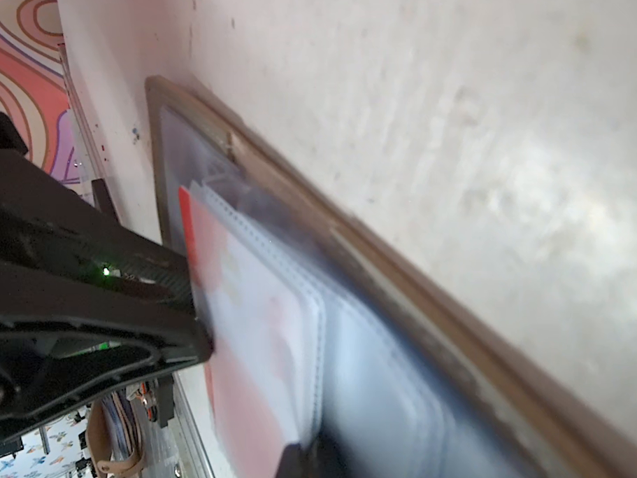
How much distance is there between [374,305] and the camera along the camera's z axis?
0.245 feet

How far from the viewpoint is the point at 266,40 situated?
0.288 feet

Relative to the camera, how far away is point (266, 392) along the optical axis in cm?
10.6

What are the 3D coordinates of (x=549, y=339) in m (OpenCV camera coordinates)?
(0.025, 0.010, 0.052)

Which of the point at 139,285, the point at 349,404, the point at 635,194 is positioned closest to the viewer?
the point at 635,194

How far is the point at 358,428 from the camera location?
0.079 m

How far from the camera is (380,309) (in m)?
0.073

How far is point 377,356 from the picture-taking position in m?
0.071

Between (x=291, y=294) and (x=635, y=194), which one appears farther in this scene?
(x=291, y=294)

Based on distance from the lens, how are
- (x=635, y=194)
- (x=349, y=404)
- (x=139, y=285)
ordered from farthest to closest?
(x=139, y=285), (x=349, y=404), (x=635, y=194)

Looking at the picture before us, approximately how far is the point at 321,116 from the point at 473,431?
0.160 feet

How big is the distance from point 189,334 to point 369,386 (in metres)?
0.066

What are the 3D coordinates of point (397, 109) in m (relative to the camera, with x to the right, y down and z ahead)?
(0.010, -0.016, 0.062)

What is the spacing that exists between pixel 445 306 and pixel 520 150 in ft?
0.078

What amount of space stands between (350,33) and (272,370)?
0.065 m

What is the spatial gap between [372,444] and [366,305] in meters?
0.020

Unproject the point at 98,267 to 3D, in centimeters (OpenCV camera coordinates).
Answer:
(-6.9, 0.8, 14.6)

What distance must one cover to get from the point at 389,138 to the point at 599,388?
1.44 inches

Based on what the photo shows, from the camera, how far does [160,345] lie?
128mm

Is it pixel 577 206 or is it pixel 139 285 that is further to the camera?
pixel 139 285

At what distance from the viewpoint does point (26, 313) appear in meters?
0.115

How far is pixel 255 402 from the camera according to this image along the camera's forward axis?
4.45 inches

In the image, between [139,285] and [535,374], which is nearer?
[535,374]
